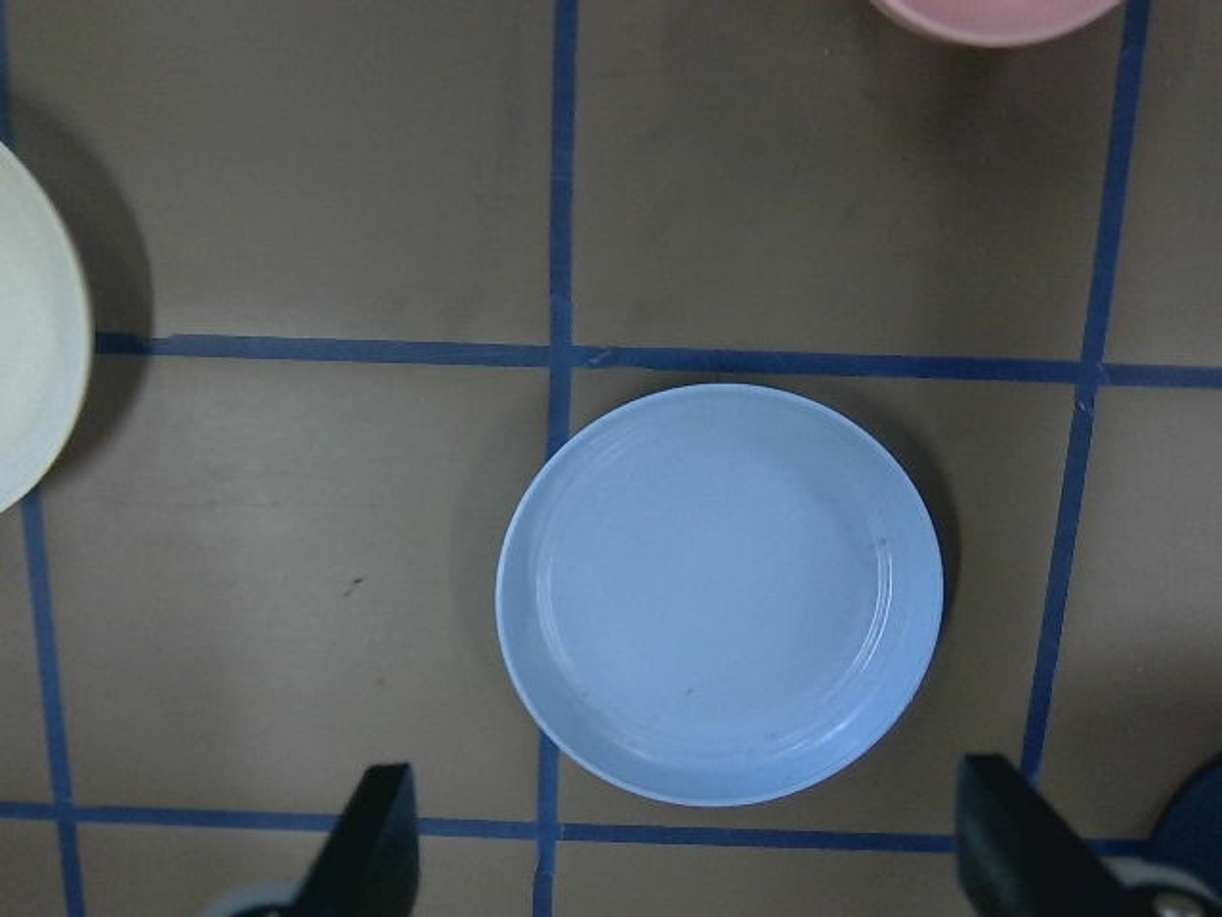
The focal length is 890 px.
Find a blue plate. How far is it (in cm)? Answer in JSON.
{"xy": [718, 577], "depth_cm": 42.1}
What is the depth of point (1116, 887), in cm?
11.2
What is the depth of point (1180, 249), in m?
0.39
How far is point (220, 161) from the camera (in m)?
0.39
